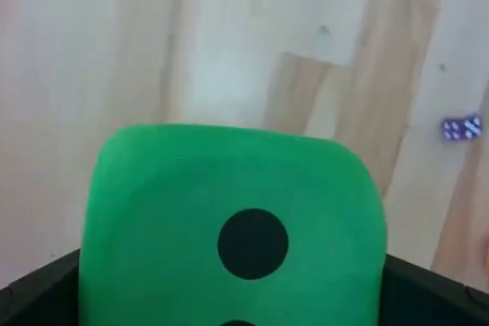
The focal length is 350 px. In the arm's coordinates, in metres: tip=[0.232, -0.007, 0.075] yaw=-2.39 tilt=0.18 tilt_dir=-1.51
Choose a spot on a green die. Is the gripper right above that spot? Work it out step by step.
Green die: at (232, 257)
Going straight down, the gripper lands at: (225, 256)
Error right in the image ~ -0.004 m
Error up in the image ~ 0.010 m
Image right, in the arm's axes = (cos(yaw), sin(yaw)) = (cos(-2.39), sin(-2.39)) = (-0.731, -0.683)
Image up, in the arm's axes = (-sin(yaw), cos(yaw)) = (0.683, -0.731)
Move = error right * image right + error up * image up = -0.004 * (-0.731, -0.683) + 0.010 * (0.683, -0.731) = (0.010, -0.005) m
Target = tip + move = (0.232, -0.007) + (0.010, -0.005) = (0.242, -0.012) m
Distance to move = sqrt(0.010**2 + (-0.005)**2) = 0.011 m
Lined up (within 0.02 m)? 0.011 < 0.02, so yes
